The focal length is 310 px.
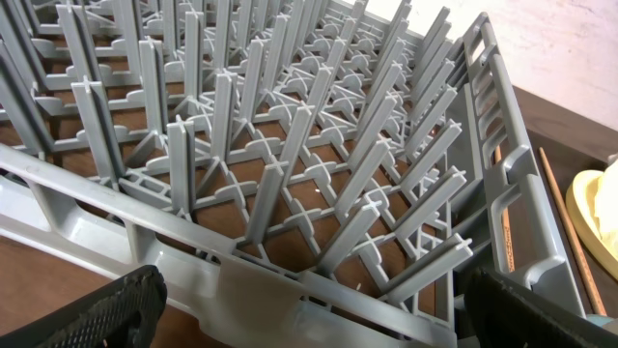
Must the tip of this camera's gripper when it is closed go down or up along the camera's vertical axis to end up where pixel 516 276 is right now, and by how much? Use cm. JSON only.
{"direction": "down", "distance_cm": 2.7}

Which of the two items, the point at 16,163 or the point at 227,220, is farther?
the point at 227,220

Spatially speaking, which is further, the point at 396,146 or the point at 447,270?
the point at 396,146

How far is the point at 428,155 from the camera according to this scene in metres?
0.256

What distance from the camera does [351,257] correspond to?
23.3 cm

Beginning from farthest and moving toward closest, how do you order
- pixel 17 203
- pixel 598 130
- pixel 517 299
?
1. pixel 598 130
2. pixel 17 203
3. pixel 517 299

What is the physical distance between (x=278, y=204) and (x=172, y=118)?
0.384 ft

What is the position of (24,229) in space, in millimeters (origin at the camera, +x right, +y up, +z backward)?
(-144, -28, -156)

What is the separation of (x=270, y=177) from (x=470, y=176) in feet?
0.646

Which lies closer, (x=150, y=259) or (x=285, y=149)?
(x=150, y=259)

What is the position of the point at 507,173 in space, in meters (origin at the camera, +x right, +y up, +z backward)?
(0.152, 0.001, -0.240)

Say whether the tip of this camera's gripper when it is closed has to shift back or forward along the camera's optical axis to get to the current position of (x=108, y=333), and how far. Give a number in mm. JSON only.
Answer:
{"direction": "back", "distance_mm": 21}

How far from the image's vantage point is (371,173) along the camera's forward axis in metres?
0.213

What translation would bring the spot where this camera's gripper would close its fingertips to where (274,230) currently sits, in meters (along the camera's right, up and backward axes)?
(-0.025, -0.006, -0.129)

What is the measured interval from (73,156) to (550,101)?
70.0cm

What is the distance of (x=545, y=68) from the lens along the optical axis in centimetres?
52.6

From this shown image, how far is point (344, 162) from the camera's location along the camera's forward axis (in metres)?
0.298

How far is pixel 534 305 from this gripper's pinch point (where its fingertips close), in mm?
57

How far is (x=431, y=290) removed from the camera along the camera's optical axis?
0.236 m

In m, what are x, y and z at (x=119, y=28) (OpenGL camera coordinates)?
(-0.194, 0.147, -0.314)

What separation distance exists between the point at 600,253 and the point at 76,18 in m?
0.491

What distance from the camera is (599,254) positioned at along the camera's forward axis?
316 millimetres

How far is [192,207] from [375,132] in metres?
0.150

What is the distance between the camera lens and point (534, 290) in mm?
172

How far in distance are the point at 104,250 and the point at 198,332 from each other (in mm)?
67

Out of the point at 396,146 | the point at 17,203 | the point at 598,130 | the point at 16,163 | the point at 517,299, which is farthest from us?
the point at 598,130

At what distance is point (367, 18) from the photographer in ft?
1.619
